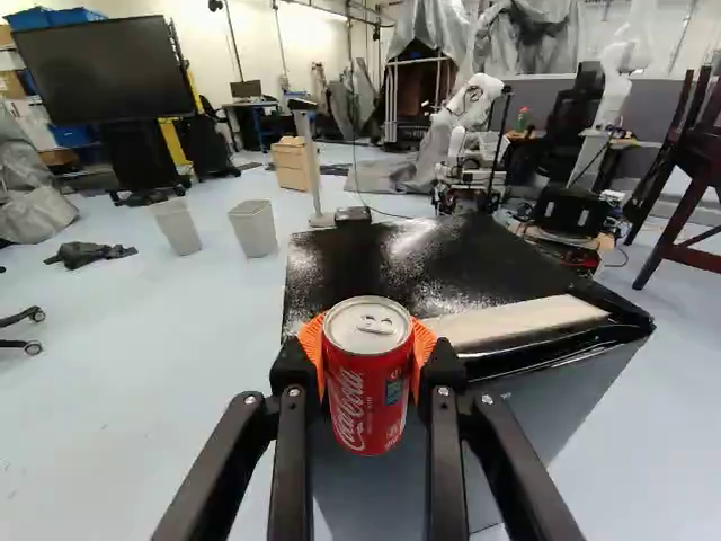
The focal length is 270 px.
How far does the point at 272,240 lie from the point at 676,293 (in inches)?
108.63

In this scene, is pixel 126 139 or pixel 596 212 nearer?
pixel 596 212

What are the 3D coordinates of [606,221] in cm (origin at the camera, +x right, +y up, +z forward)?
(126.9, 32.8, 143.7)

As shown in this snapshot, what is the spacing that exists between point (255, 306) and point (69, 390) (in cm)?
87.5

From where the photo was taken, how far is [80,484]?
855 millimetres

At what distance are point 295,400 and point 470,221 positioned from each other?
1.942ft

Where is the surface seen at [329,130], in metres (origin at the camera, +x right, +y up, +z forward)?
(-1.130, 4.129, 7.298)

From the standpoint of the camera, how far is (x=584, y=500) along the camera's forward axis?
2.705 feet

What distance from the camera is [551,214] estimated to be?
1.481 meters

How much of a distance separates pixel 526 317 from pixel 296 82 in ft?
28.218

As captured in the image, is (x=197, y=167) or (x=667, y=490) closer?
(x=667, y=490)

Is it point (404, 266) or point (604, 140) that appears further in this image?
point (604, 140)

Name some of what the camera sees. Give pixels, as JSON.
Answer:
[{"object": "red soda can", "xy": [368, 389]}]

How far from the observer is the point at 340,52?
7.389 meters

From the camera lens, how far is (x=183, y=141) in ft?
13.141

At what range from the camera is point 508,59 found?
2.917 m

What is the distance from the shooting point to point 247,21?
5.447m

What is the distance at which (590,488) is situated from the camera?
852 mm
